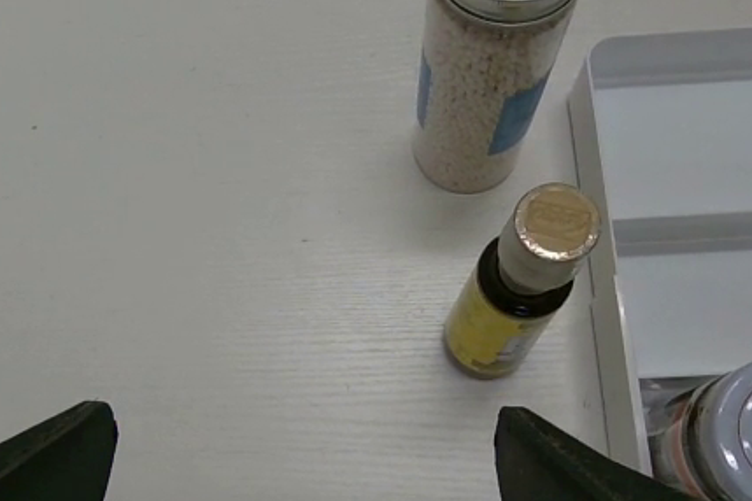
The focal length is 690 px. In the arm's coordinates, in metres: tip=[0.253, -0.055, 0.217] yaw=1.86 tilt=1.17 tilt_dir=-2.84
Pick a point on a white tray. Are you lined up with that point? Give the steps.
White tray: pixel (737, 151)
Going straight down, the gripper lands at: (331, 490)
Offset right in the image: about 0.223 m
Offset up in the image: about 0.181 m
Image right, in the arm's axes = (cos(yaw), sin(yaw)) = (cos(1.86), sin(1.86)) = (-0.285, 0.958)
Image up, in the arm's axes = (-sin(yaw), cos(yaw)) = (-0.958, -0.285)
Move = offset right * image right + offset up * image up = 0.223 * (-0.285, 0.958) + 0.181 * (-0.958, -0.285) = (-0.237, 0.162) m
Goal = tip + move = (0.253, -0.055) + (-0.237, 0.162) = (0.016, 0.107) m
Distance to move = sqrt((-0.237)^2 + 0.162^2) = 0.287 m
Lined up (within 0.02 m)? 0.287 >= 0.02, so no
